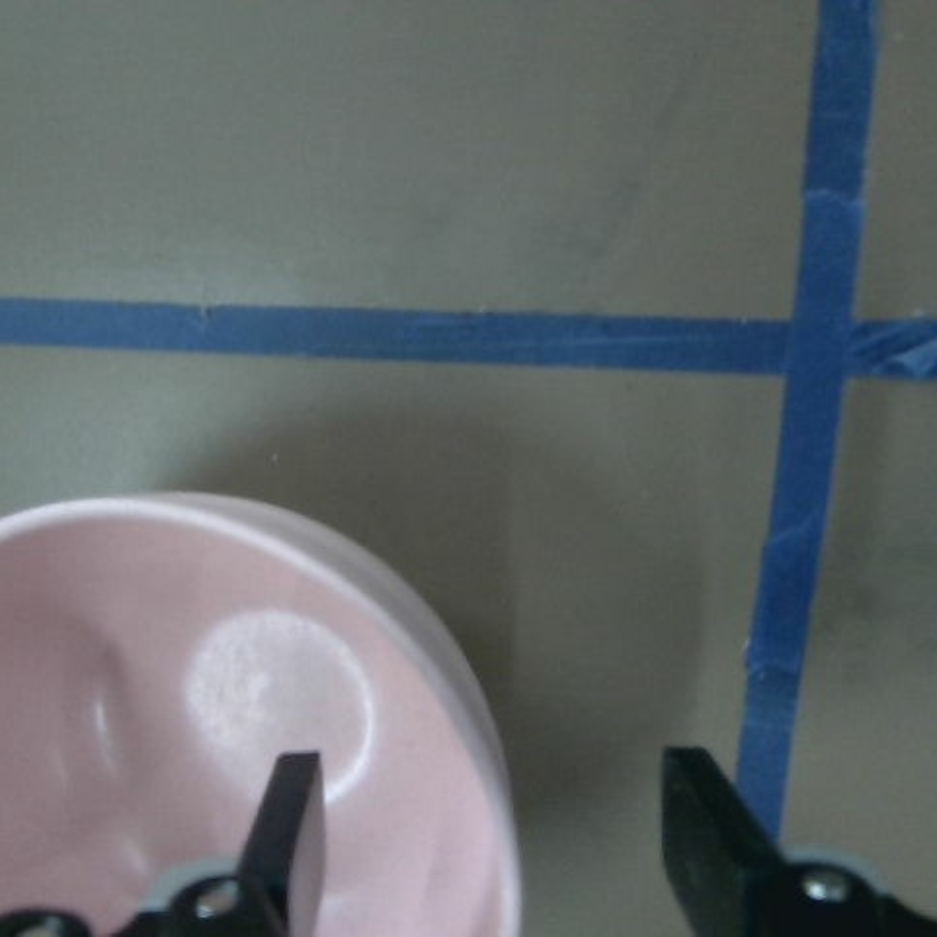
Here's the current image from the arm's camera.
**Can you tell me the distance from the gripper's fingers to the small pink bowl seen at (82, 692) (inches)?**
It's 3.6 inches.

